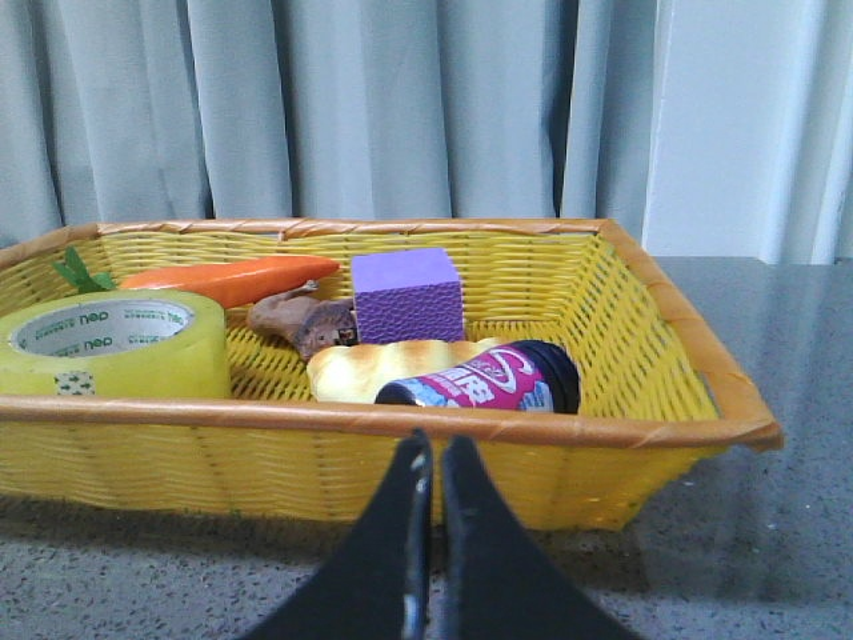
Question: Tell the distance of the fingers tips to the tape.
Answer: The tape is 8.3 inches away.

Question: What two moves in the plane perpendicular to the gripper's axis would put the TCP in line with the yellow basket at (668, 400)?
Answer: The sideways and vertical offset from the gripper's axis to the yellow basket at (668, 400) is 3.6 inches to the right and 2.0 inches down.

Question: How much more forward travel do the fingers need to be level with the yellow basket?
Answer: About 4.8 inches.

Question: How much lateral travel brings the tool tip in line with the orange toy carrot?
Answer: Probably 4.7 inches to the left.

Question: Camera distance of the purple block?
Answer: About 13.9 inches from the camera.

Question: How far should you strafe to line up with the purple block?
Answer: About 0.4 inches to the left.

